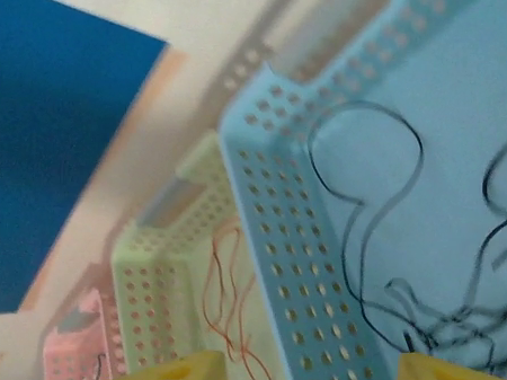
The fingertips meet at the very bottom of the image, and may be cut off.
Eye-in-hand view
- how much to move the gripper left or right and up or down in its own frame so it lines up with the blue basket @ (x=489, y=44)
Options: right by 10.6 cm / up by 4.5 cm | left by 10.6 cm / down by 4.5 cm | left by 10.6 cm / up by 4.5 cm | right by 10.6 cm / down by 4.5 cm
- right by 10.6 cm / up by 4.5 cm
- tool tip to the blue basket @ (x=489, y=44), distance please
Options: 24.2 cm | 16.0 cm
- 24.2 cm
